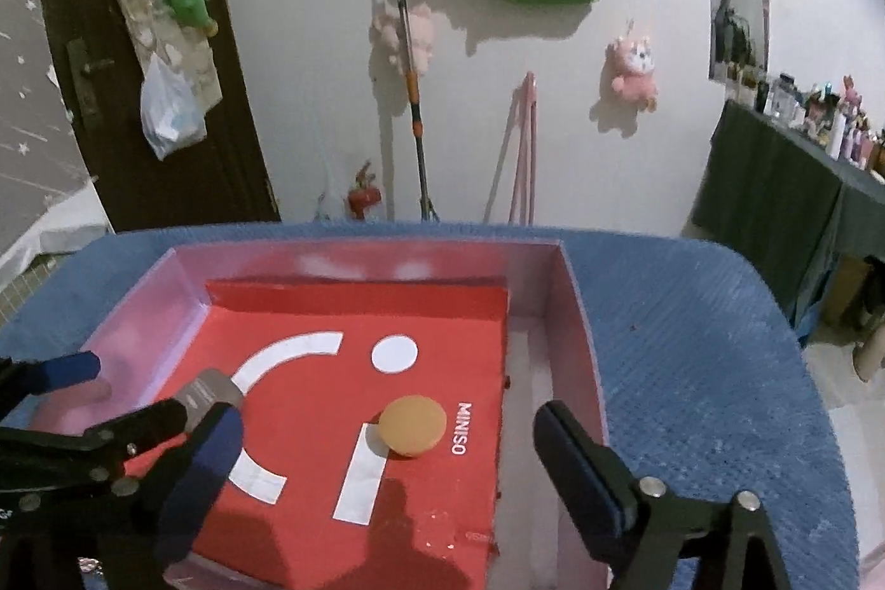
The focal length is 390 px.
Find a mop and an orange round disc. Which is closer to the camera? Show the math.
Mop: at (412, 99), depth: about 111.1 cm
Orange round disc: at (413, 425), depth: about 20.7 cm
Comparison: 20.7 < 111.1
Closer to the camera: orange round disc
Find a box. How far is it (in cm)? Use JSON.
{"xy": [577, 315], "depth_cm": 18.9}
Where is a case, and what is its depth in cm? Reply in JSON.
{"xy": [212, 391], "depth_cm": 24.2}
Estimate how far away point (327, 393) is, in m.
0.255
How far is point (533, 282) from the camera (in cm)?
25.5
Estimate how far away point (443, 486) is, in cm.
19.1
